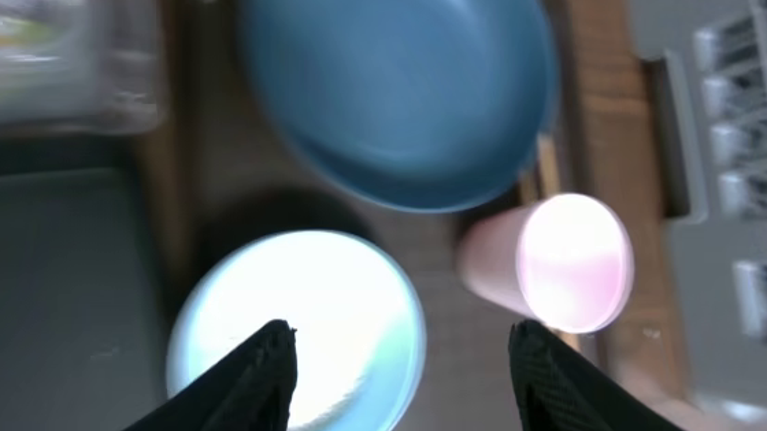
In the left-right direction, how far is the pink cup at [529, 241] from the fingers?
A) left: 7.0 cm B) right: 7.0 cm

B

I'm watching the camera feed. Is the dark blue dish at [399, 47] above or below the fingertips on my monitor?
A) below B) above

B

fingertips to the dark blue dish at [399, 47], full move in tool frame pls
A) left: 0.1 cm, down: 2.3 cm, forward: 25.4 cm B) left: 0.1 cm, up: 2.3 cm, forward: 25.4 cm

B

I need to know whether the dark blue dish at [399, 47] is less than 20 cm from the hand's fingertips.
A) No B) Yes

A

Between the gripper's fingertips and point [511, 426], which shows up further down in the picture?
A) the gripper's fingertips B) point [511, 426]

B

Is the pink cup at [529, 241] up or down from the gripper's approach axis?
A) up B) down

B

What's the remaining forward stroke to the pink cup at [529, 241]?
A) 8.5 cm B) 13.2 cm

B

